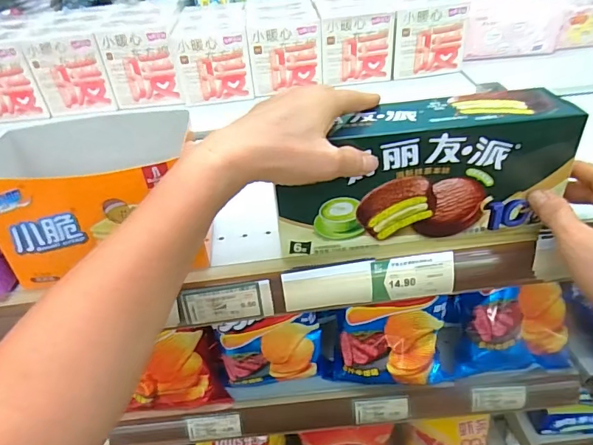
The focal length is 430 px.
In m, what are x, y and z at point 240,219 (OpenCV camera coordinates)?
(-0.056, -0.003, 0.431)

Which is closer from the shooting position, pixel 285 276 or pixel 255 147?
pixel 255 147

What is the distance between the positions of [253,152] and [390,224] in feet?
0.490

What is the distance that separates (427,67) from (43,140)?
56.3cm

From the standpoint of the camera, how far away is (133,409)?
0.459 meters

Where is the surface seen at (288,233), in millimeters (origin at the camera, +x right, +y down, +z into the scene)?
(-7, 9, 362)

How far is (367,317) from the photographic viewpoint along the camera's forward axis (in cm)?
44.7

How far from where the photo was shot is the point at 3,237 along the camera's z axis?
332mm

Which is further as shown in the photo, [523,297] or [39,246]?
[523,297]

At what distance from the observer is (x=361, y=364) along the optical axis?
456 mm

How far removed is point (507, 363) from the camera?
482 millimetres

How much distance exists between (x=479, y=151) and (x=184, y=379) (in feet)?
1.169

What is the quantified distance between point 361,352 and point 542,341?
7.99 inches

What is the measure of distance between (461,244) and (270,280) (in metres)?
0.164

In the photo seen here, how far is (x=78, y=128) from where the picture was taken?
0.370 m

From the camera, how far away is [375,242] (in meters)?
0.371

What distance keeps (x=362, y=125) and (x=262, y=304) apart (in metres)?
0.167

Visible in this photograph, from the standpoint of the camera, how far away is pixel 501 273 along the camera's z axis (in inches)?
14.86

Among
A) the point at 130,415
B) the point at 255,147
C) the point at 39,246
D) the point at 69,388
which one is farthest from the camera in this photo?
the point at 130,415

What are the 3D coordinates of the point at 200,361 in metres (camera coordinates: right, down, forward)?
(-0.102, 0.148, 0.456)

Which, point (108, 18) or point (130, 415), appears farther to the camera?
point (108, 18)

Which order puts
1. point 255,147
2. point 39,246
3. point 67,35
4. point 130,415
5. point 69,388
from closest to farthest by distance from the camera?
point 69,388, point 255,147, point 39,246, point 130,415, point 67,35

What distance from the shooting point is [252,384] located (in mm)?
496
